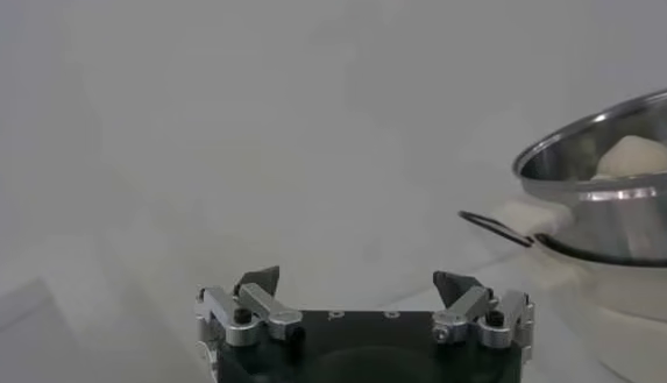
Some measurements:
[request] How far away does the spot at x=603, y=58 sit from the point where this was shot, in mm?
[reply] 610 millimetres
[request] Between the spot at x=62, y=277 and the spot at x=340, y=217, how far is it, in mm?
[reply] 534 millimetres
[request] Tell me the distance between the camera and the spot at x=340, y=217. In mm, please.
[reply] 678 millimetres
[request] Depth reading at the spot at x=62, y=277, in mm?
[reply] 717 millimetres
